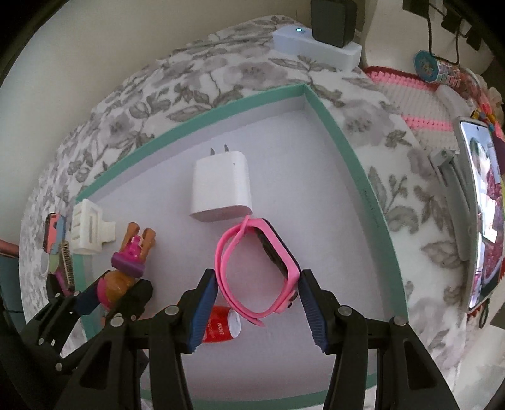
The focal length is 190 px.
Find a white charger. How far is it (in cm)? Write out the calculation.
Location: (221, 187)
Endpoints: (192, 185), (249, 180)
Size in pixels = √((249 − 192)² + (185 − 180)²) = 57 px
True size ≈ 4.0 cm
Depth = focal length × true size ÷ size in pixels = 190 × 4.0 ÷ 57 = 13.3 cm
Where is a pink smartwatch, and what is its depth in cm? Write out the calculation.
Location: (274, 247)
Endpoints: (225, 232), (284, 310)
Size in pixels = √((284 − 225)² + (310 − 232)²) = 98 px
True size ≈ 6.3 cm
Depth = focal length × true size ÷ size in pixels = 190 × 6.3 ÷ 98 = 12.2 cm
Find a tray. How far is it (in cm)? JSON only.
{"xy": [311, 187], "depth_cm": 14.1}
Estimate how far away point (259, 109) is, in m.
0.15
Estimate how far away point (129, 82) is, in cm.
26.4
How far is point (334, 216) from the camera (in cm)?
13.3
